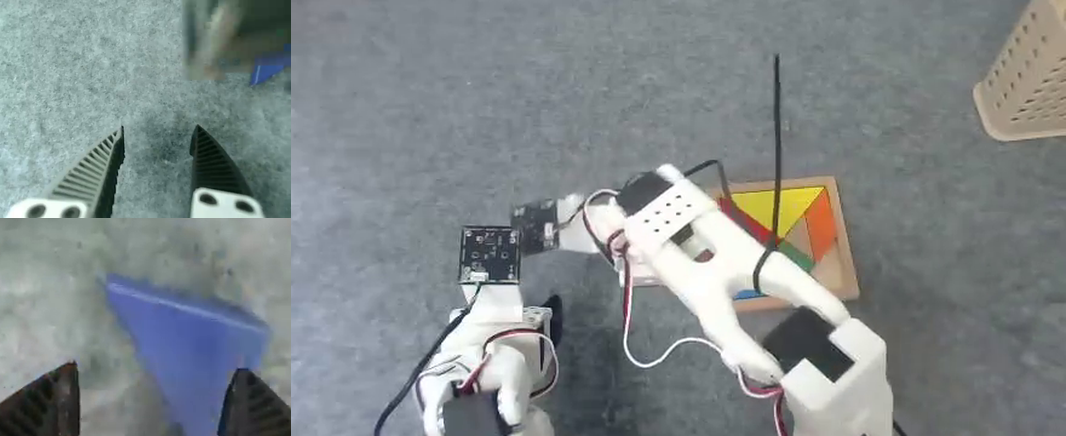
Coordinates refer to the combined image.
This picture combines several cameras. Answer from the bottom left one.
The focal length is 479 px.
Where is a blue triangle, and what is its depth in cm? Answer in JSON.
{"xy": [188, 351], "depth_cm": 13.0}
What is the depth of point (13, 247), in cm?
12.1
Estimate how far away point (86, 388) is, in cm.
13.9
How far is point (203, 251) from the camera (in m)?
0.127
